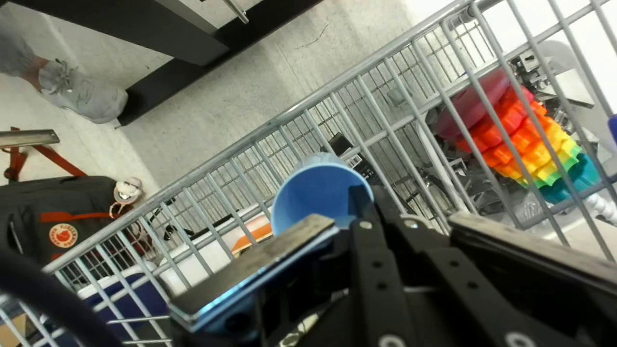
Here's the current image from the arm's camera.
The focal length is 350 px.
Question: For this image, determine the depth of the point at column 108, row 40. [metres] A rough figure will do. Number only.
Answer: 0.94

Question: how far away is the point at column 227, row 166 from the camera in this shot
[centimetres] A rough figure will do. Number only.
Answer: 92

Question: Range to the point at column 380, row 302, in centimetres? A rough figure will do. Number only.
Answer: 8

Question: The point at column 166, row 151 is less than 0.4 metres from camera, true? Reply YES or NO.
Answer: NO

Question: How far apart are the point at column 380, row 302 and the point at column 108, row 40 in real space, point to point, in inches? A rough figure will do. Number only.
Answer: 43

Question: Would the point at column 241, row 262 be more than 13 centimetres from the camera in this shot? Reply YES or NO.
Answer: NO

